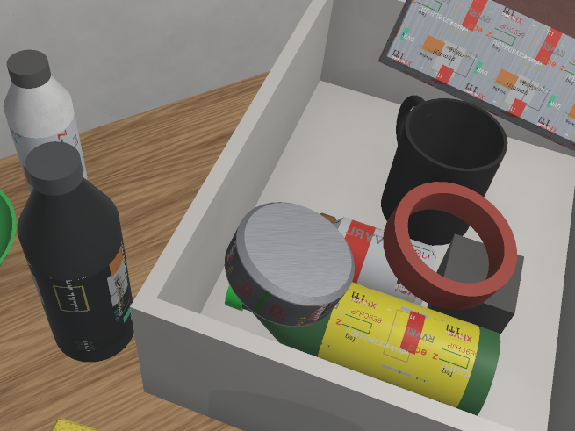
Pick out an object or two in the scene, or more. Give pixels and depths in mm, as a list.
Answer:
- bottle [38, 107]: 524 mm
- box [509, 65]: 516 mm
- can [289, 264]: 441 mm

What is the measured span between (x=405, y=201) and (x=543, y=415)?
19.3cm

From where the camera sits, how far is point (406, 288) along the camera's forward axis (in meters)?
0.495

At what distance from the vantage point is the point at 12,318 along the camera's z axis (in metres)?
0.526

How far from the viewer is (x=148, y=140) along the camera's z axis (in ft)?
2.159

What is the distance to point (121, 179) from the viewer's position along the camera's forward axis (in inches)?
24.58

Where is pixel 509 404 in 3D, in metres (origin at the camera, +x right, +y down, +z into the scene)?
(0.168, 0.143, 0.517)

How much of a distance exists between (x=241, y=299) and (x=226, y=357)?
47mm

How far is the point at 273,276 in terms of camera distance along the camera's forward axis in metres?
0.430

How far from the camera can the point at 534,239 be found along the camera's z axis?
622mm

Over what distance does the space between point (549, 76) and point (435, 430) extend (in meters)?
0.284

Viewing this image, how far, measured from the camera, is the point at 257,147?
0.545 m

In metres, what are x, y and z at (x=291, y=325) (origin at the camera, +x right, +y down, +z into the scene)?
(0.002, 0.072, 0.447)

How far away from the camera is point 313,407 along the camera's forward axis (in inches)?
16.53

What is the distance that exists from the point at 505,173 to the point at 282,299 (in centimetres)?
34.0
